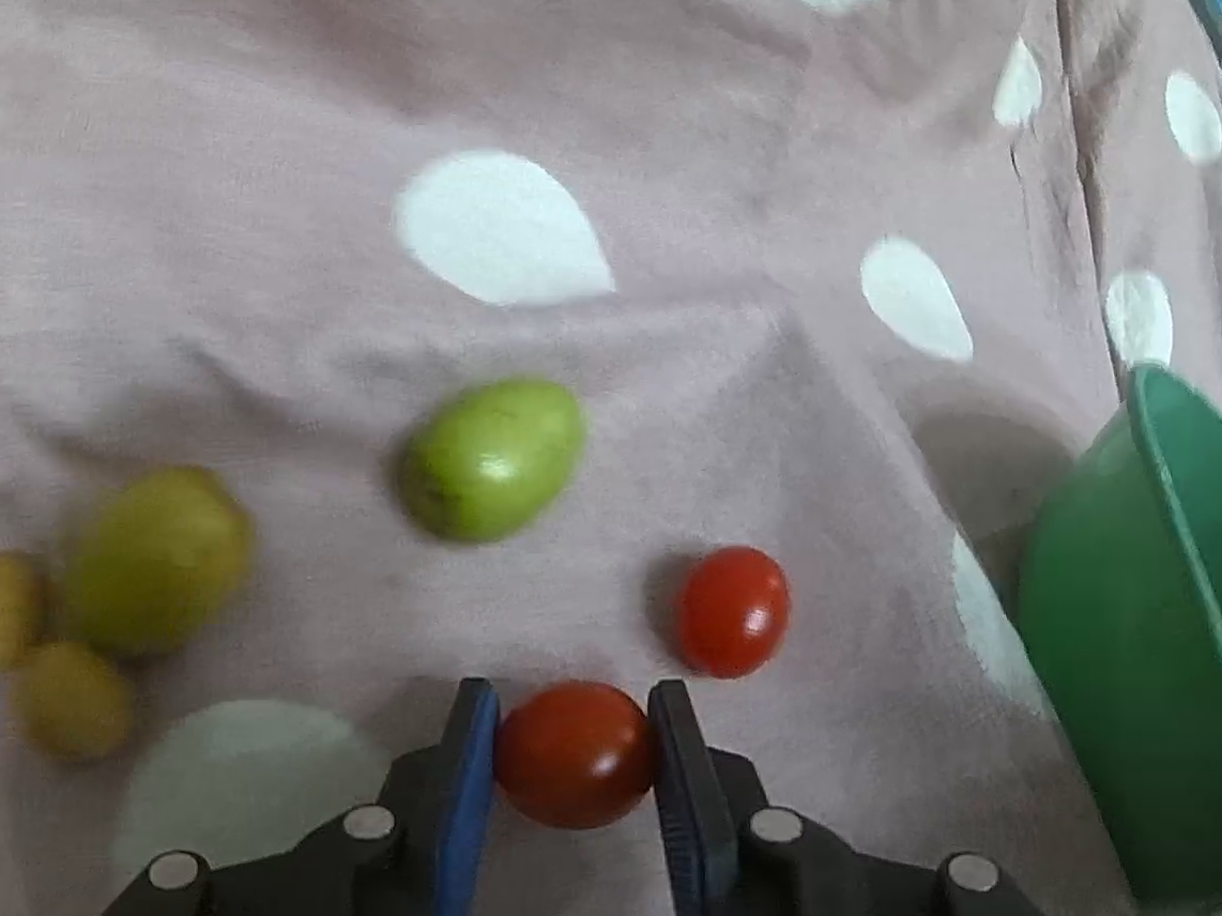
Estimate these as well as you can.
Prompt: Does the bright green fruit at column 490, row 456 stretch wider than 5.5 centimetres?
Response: Nope.

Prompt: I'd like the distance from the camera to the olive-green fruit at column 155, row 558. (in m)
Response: 0.107 metres from the camera.

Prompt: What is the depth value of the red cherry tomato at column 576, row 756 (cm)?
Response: Somewhere near 10.6 centimetres.

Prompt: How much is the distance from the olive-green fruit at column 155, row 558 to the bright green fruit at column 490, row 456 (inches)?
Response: approx 2.8 inches

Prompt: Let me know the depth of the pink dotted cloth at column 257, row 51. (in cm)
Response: I'd estimate 12.5 centimetres.

